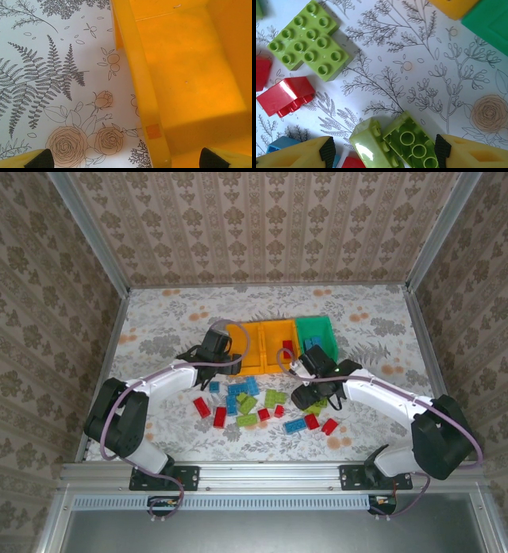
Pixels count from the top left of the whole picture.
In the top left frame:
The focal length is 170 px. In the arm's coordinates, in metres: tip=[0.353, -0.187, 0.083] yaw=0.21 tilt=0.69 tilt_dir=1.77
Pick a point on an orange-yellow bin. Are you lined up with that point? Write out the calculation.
Orange-yellow bin: pixel (140, 77)
Spot straight below the gripper: (124, 148)
Offset right in the picture ≈ 0.009 m
Offset up in the picture ≈ 0.042 m
Picture right, in the arm's axes = (cos(yaw), sin(yaw)) = (cos(0.21), sin(0.21)) = (0.978, 0.208)
Picture up, in the arm's axes = (-sin(yaw), cos(yaw)) = (-0.208, 0.978)
Move = offset right × picture right + offset up × picture up = 0.009 × (0.978, 0.208) + 0.042 × (-0.208, 0.978) = (0.000, 0.043) m
New position = tip + move = (0.353, -0.187) + (0.000, 0.043) = (0.353, -0.144) m
Length of the move = √(0.000² + 0.043²) = 0.043 m
Lined up (within 0.02 m)? 0.043 ≥ 0.02, so no
